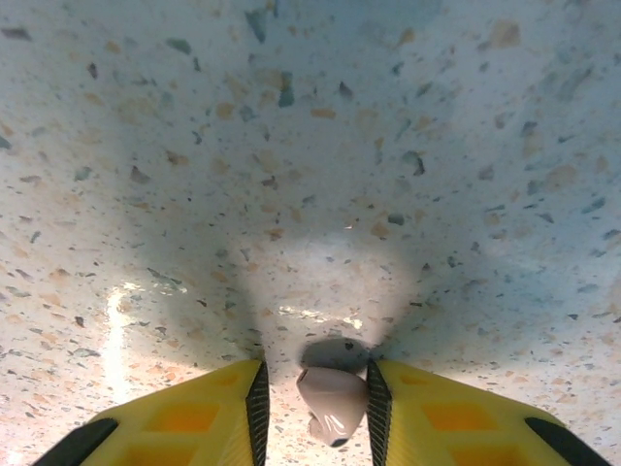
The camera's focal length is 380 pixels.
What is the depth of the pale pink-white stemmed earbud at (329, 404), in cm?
8.6
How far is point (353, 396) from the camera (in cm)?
8.3
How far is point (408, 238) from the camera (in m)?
0.066
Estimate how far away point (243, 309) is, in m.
0.079
